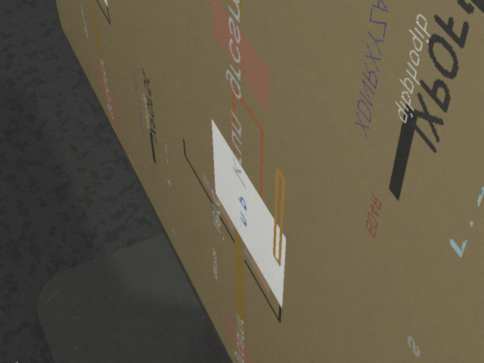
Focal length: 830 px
1. Of the two, the surface at (349,270) and the surface at (172,237), which one is farther back?
The farther one is the surface at (172,237).
2. Is the separation between the surface at (116,125) and the camera under 100 cm?
Yes
3. Given the surface at (166,204) and the surface at (187,293), return the one farther from the camera.
It would be the surface at (187,293).
